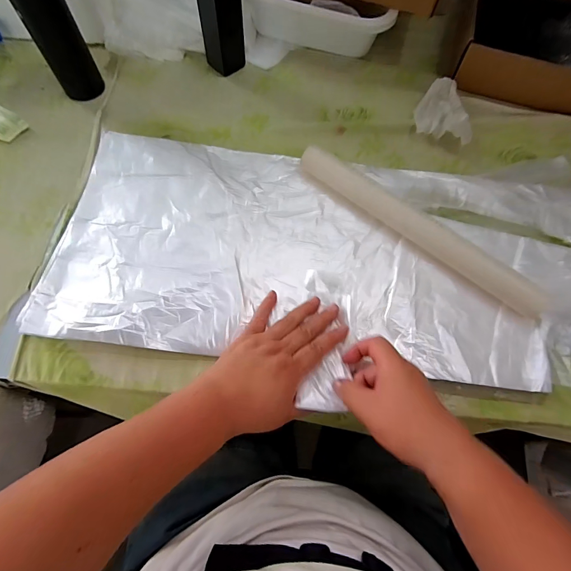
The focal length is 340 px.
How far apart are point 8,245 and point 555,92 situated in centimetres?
91.9

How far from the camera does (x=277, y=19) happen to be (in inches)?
22.71

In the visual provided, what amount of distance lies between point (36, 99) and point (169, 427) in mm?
592

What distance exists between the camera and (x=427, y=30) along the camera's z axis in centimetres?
66.3

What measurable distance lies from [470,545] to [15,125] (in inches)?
30.21

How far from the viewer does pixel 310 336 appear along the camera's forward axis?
0.38 m

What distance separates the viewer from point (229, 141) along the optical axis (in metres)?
0.53

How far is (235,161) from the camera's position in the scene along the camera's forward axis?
497 millimetres

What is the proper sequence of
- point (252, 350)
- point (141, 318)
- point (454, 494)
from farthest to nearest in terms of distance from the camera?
point (141, 318) → point (252, 350) → point (454, 494)

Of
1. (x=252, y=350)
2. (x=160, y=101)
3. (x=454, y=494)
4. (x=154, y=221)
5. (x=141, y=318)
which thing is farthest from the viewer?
(x=160, y=101)

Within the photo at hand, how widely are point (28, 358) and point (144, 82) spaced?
47.6cm

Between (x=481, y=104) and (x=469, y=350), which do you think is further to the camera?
(x=481, y=104)

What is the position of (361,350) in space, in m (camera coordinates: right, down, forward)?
(0.082, 0.068, 0.359)

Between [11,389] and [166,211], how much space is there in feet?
1.02

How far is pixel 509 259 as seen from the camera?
1.456 feet

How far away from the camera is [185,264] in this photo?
0.43m

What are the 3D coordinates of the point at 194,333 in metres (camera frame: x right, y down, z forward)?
(-0.106, 0.055, 0.401)

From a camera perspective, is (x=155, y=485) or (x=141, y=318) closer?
(x=155, y=485)

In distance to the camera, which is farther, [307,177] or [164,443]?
[307,177]

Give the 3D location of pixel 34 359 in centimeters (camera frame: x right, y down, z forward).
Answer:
(-28.7, 8.4, 39.9)

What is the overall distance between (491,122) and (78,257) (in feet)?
2.23

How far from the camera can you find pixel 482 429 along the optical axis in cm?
41.5

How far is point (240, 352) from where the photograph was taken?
14.23 inches
